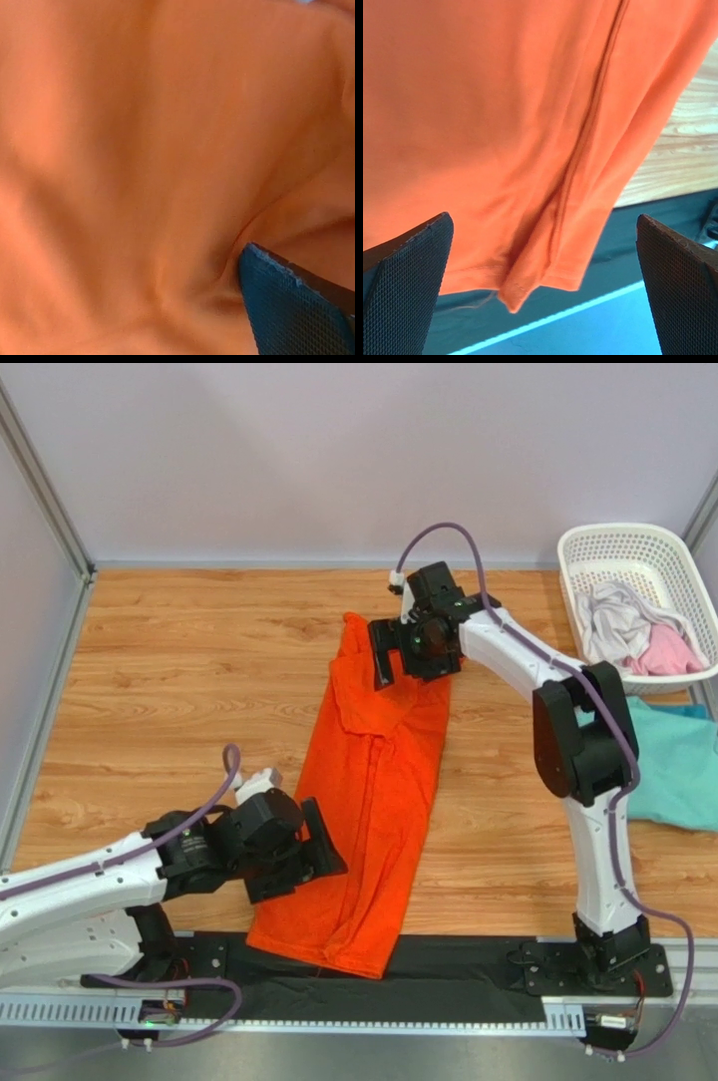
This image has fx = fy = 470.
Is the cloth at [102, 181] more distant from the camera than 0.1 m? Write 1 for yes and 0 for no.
1

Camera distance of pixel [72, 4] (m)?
Around 0.159 m.

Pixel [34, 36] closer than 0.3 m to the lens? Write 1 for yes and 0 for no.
1

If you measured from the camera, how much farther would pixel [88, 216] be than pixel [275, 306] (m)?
Around 0.065 m.

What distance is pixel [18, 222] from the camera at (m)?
Around 0.191 m.

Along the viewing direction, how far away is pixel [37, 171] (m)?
Around 0.182 m.

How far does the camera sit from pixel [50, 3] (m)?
Around 0.160 m.

